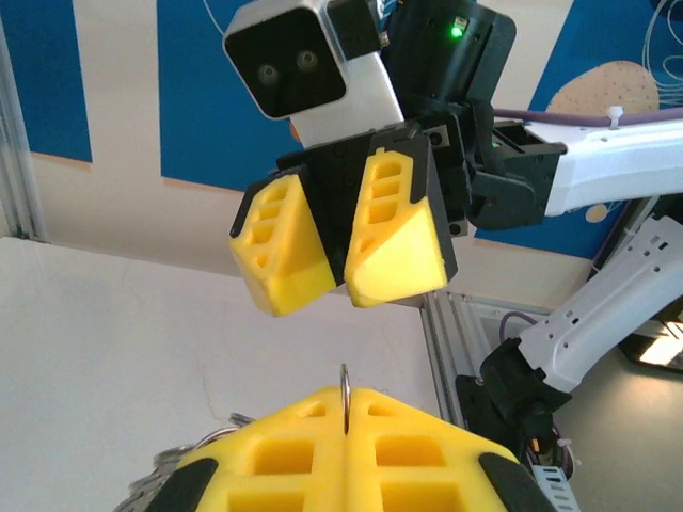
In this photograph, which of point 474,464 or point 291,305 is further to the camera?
point 291,305

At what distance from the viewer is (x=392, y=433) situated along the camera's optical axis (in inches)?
2.81

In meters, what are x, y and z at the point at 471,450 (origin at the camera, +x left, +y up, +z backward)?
(-0.020, -0.030, -0.065)

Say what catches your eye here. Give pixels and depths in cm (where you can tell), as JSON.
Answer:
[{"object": "pale counter", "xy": [97, 353], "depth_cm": 53.3}, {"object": "keyring", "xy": [344, 382]}]

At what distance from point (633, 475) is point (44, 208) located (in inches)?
39.00

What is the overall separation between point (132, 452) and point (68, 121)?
1.664 ft

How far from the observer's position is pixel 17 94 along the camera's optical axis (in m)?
0.625

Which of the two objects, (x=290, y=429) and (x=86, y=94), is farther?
(x=86, y=94)

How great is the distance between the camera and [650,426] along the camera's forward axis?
61.9 cm

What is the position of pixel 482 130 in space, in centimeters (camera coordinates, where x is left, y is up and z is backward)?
(-8.7, 7.7, -25.9)

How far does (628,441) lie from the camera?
0.589 meters

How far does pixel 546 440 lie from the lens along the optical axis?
0.482 meters

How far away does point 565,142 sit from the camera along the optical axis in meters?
0.291

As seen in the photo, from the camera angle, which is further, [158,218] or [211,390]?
[158,218]

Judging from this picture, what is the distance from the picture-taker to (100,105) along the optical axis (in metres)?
0.631

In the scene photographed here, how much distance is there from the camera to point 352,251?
0.135m

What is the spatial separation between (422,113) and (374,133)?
0.069 meters

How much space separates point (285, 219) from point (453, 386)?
1.700ft
